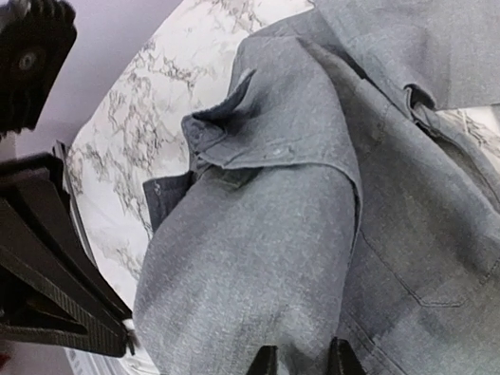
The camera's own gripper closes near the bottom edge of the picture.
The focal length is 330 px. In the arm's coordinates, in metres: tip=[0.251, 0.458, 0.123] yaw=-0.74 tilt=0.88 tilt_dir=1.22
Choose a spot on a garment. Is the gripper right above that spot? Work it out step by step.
Garment: pixel (338, 214)
Where the gripper would land: (299, 358)
Offset right in the picture ≈ 0.009 m
Offset up in the picture ≈ 0.051 m
Picture right, in the arm's axes = (cos(yaw), sin(yaw)) = (cos(-0.74), sin(-0.74)) = (0.738, -0.674)
Picture up, in the arm's axes = (-sin(yaw), cos(yaw)) = (0.674, 0.738)
Move = offset right × picture right + offset up × picture up = 0.009 × (0.738, -0.674) + 0.051 × (0.674, 0.738) = (0.041, 0.032) m
Goal = tip + move = (0.251, 0.458) + (0.041, 0.032) = (0.292, 0.490) m
Length of the move = √(0.041² + 0.032²) = 0.052 m
Lined up (within 0.02 m)? 0.052 ≥ 0.02, so no
